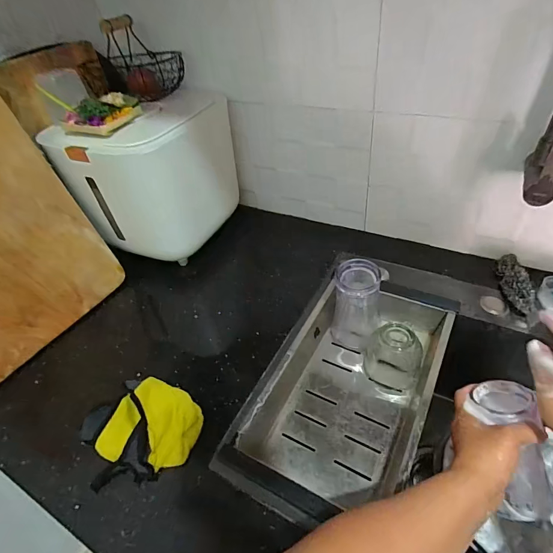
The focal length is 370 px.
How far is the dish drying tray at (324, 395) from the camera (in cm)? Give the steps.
Edges: (412, 296), (280, 516)
True size ≈ 36.1 cm
Size in the image = sqrt((412 - 280)^2 + (516 - 296)^2) = 257 px
Distance = focal length * true size / size in the image = 370 * 36.1 / 257 = 52.0 cm
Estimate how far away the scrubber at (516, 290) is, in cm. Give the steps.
Edges: (503, 255), (529, 316)
True size ≈ 10.3 cm
Size in the image = sqrt((529 - 503)^2 + (316 - 255)^2) = 66 px
Distance = focal length * true size / size in the image = 370 * 10.3 / 66 = 57.7 cm
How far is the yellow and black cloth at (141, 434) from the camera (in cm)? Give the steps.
Edges: (81, 441), (203, 414)
True size ≈ 15.4 cm
Size in the image = sqrt((203 - 81)^2 + (441 - 414)^2) = 125 px
Distance = focal length * true size / size in the image = 370 * 15.4 / 125 = 45.6 cm
